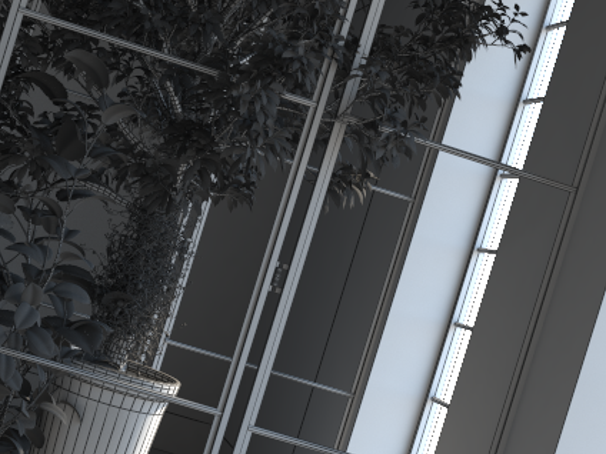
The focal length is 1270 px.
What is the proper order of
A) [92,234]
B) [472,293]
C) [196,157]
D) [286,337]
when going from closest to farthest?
1. [196,157]
2. [472,293]
3. [286,337]
4. [92,234]

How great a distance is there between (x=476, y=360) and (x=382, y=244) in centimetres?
239

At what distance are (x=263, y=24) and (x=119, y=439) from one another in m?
1.75

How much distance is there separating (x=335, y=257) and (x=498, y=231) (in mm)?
1692

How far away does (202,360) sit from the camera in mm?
10285

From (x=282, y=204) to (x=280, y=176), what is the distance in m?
5.98

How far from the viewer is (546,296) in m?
4.63

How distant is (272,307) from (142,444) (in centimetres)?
449

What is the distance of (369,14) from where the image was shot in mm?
4455

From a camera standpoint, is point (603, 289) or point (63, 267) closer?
point (603, 289)

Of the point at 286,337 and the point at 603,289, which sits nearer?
the point at 603,289

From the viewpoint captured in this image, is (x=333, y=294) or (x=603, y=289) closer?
(x=603, y=289)

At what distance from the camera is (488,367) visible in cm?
497

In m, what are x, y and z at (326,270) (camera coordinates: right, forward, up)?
(0.15, 8.43, -0.29)

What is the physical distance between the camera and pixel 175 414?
10.2m

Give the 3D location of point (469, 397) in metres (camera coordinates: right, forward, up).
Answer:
(0.64, 5.04, -0.66)

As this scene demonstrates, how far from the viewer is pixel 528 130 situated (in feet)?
22.6

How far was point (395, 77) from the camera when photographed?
209 inches

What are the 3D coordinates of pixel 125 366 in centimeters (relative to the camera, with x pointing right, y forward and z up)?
(-74, 522, -58)

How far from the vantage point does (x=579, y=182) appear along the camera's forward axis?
183 inches

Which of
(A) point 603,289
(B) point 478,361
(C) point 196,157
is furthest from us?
(B) point 478,361

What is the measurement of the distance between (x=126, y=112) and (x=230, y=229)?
20.3 feet

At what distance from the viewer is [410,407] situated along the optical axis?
22.9ft
